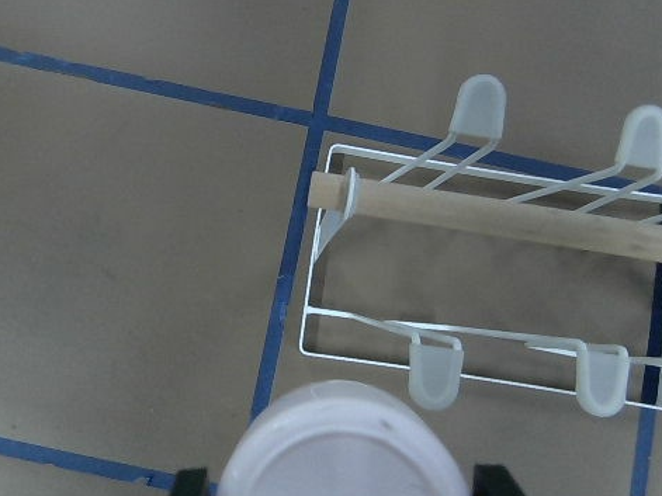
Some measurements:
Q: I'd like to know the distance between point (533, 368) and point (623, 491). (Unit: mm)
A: Around 91 millimeters, point to point.
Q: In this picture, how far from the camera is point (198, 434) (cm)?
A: Approximately 39.0 centimeters.
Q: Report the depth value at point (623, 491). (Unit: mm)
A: I'd estimate 406 millimeters.
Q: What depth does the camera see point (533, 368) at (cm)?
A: Its depth is about 41.0 centimeters.
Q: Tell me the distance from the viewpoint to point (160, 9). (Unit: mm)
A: About 422 millimeters from the camera.
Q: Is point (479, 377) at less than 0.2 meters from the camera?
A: No
